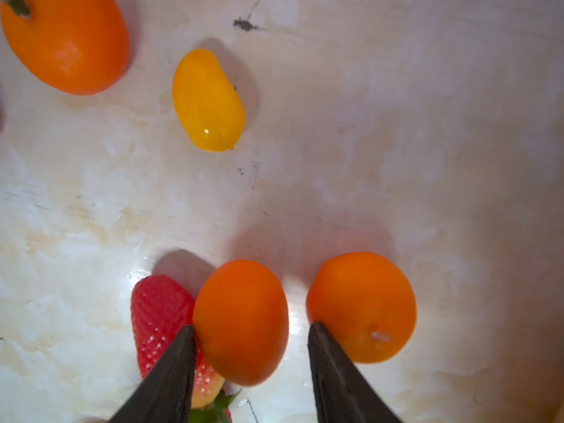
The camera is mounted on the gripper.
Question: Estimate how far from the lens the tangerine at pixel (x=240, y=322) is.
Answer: The tangerine at pixel (x=240, y=322) appears at a camera distance of 8.6 cm.

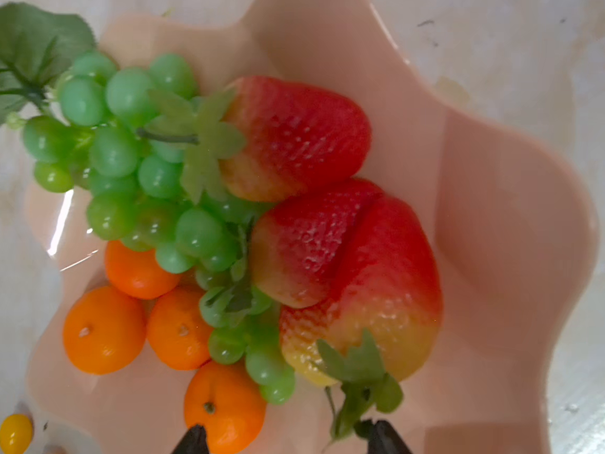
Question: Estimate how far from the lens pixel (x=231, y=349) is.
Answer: Pixel (x=231, y=349) appears at a camera distance of 17.3 cm.

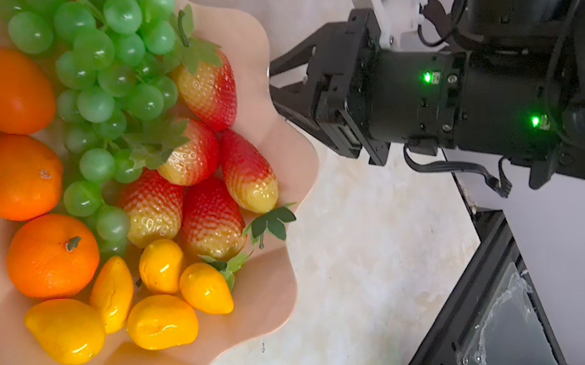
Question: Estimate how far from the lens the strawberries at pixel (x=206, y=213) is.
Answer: The strawberries at pixel (x=206, y=213) appears at a camera distance of 25.2 cm.

